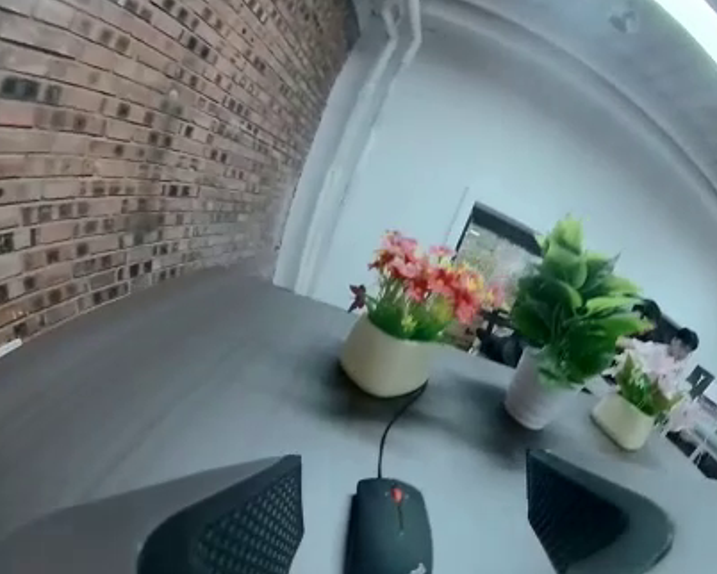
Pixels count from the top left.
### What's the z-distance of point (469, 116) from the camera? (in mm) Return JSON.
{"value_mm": 1840}

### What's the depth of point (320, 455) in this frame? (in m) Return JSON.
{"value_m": 0.227}

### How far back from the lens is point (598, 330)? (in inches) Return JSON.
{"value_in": 11.2}

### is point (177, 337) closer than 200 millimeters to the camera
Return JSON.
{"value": false}

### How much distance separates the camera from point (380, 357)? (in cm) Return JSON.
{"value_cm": 30.6}

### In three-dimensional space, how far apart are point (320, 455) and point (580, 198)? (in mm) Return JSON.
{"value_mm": 2658}

